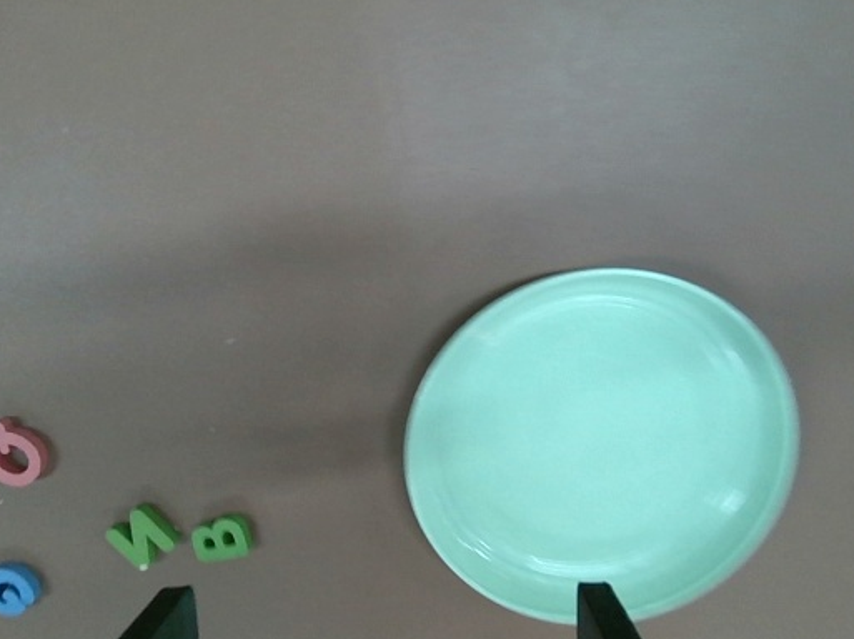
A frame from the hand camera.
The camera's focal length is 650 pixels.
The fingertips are seven inches off the work surface.
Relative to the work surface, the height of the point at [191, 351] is zero inches.
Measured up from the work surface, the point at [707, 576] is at one inch.
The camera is thirteen inches above the work surface.
